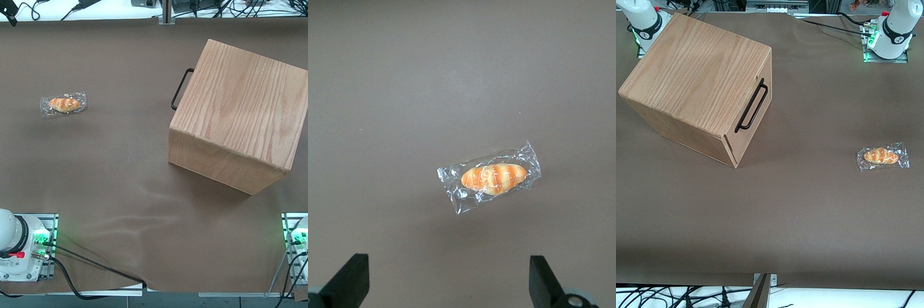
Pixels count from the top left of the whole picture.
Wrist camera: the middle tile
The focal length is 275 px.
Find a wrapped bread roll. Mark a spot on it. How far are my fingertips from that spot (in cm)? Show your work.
Where the fingertips would meet: pixel (447, 245), depth ≈ 16.3 cm
Wrapped bread roll: pixel (492, 179), depth ≈ 53.8 cm
Ahead = object depth − fingertip depth = 53.8 − 16.3 = 37.5 cm
Right of the fingertips ≈ 6.1 cm
Down from the fingertips ≈ -1.1 cm
Straight-line distance = √(ahead² + right² + down²) = √(37.5² + 6.1² + (-1.1)²) = 38.0 cm
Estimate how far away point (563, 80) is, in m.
0.543
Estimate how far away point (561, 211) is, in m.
0.578
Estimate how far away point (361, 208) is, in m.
0.585
